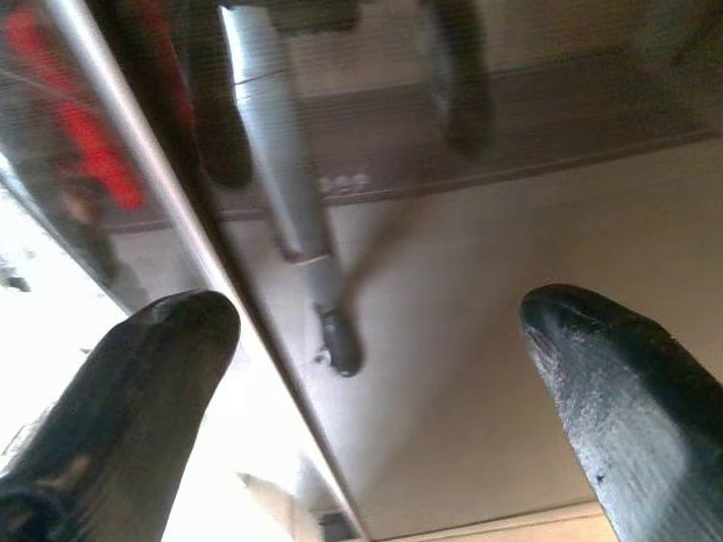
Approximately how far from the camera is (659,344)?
0.069 meters

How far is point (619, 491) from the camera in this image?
7.2 centimetres

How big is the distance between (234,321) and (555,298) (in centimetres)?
6.5

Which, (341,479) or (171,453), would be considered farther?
(341,479)

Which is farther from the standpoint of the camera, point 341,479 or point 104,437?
point 341,479

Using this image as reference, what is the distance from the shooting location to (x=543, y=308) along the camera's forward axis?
9.1 centimetres

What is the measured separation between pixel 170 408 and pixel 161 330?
0.041ft

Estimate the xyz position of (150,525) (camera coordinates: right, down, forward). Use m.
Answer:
(-0.030, 0.036, 0.066)

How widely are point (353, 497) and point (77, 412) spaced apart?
0.678m

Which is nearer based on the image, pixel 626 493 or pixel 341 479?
pixel 626 493

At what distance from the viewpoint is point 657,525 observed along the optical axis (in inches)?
2.61

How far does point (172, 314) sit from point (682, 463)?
78 millimetres

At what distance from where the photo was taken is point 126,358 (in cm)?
6.7

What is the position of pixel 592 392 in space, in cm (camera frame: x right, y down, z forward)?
(3.8, 2.0, 7.7)

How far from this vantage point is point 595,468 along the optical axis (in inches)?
3.04

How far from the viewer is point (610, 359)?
0.232 feet

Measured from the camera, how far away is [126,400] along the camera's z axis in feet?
0.206
